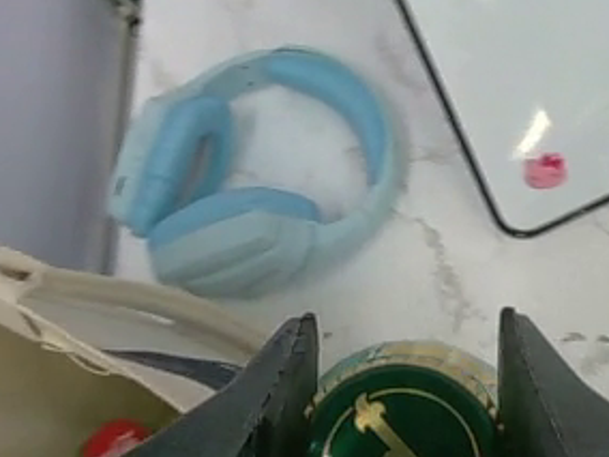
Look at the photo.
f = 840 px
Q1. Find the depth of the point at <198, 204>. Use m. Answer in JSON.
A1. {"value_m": 0.573}

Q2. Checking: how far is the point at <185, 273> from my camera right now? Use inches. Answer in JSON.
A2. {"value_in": 22.7}

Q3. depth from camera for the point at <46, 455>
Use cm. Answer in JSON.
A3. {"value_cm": 45.0}

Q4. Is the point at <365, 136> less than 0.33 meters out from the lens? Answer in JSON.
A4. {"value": false}

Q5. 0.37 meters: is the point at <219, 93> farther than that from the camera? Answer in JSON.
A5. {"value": true}

